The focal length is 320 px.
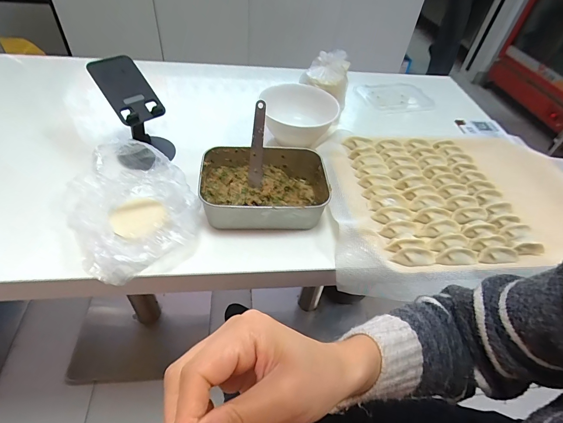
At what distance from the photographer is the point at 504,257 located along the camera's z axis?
451mm

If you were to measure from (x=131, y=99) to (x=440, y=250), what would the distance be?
0.508 meters

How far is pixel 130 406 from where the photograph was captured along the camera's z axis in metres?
0.913

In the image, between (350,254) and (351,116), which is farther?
(351,116)

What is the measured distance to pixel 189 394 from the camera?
0.161 meters

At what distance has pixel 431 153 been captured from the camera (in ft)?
1.937

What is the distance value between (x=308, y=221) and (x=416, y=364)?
0.742 feet

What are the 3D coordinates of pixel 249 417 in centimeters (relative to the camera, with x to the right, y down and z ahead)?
(-1.6, 10.2, 16.0)

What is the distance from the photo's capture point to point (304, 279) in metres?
0.438

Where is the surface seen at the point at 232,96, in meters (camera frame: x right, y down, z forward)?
(-0.140, -0.330, 0.923)

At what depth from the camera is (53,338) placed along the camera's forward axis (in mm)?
1029

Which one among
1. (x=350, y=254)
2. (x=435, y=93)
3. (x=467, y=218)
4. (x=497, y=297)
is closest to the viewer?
(x=497, y=297)

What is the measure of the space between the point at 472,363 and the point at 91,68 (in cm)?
60.6

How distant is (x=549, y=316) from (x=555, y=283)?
0.084ft

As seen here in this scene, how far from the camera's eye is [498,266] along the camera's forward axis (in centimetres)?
45.2

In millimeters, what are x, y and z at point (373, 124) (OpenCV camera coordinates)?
(216, -204, 752)

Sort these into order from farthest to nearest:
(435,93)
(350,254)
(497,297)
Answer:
(435,93)
(350,254)
(497,297)

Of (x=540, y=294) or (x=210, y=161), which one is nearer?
(x=540, y=294)

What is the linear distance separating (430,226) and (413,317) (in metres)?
0.209

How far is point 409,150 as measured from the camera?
24.27 inches

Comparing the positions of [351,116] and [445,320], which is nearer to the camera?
[445,320]

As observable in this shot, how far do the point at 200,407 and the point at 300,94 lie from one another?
572 millimetres

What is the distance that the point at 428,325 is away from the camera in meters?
0.302
